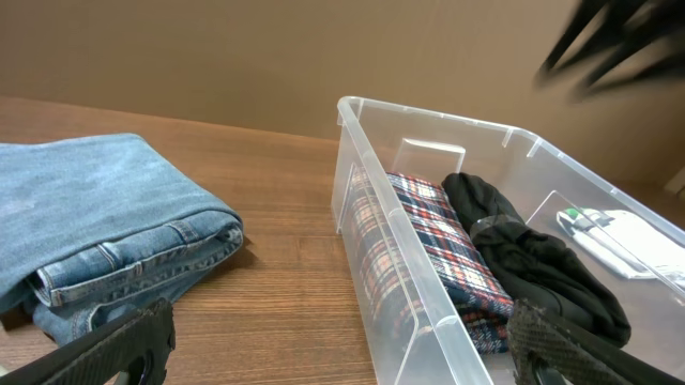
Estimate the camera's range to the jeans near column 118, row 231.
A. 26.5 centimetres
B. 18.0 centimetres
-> A
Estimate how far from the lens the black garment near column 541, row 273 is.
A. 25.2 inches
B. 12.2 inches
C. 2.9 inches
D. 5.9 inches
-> B
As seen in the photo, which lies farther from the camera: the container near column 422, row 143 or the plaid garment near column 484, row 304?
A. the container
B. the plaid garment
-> A
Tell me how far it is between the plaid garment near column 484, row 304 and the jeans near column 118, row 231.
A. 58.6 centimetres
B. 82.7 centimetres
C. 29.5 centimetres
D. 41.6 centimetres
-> C
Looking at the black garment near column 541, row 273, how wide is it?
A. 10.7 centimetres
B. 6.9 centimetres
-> B
